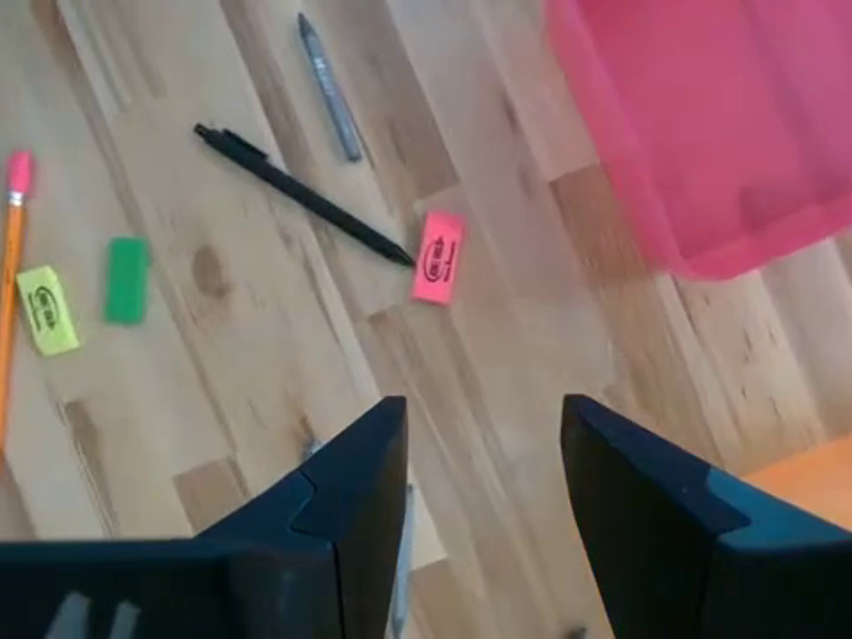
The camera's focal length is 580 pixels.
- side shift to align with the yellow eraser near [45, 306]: left: 237 millimeters
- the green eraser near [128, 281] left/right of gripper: left
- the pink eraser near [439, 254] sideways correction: left: 10 millimeters
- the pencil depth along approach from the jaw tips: 210 millimeters
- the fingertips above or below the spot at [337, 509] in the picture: above
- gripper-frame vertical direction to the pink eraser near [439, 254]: down
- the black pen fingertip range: 246 millimeters
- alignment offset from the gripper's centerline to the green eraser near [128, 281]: left: 187 millimeters and down: 38 millimeters
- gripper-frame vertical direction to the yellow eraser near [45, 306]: down
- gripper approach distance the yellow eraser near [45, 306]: 214 millimeters
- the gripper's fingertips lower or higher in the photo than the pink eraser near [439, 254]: lower
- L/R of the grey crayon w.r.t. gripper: left
